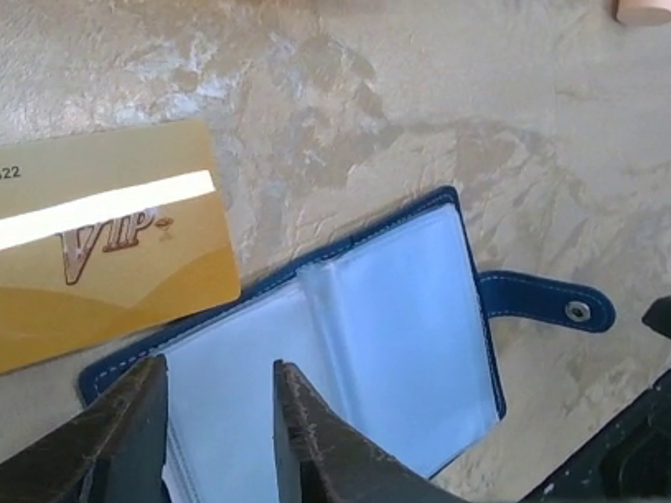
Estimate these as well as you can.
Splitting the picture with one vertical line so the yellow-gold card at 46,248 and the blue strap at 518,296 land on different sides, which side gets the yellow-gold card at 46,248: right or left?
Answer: left
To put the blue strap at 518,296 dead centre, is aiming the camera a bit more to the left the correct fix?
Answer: no
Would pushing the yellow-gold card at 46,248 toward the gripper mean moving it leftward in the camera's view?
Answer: no
